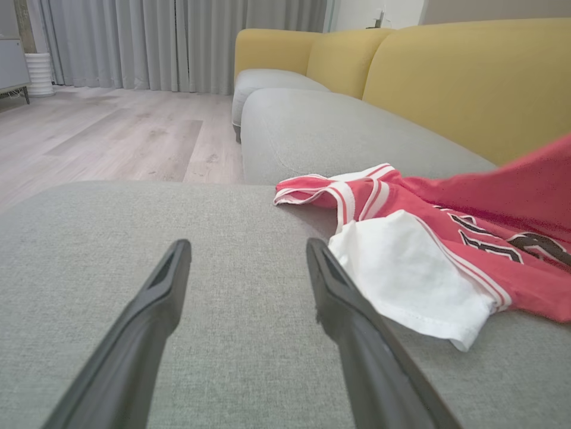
how far is the white sleeve near (403, 273) from the spot at pixel (103, 99) in real life
Roughly is fine. Spell it out.
Three hundred fourteen centimetres.
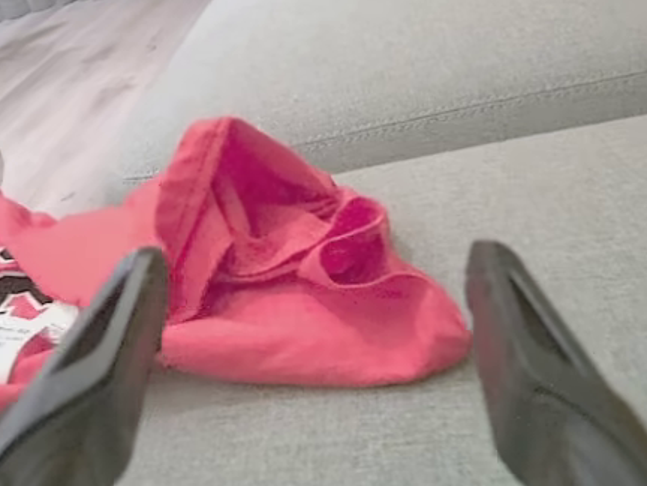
how far is the spot at pixel (439, 408) from the spot at pixel (414, 78) in real life
Roughly is fine. Spell it out.
Thirty-nine centimetres.
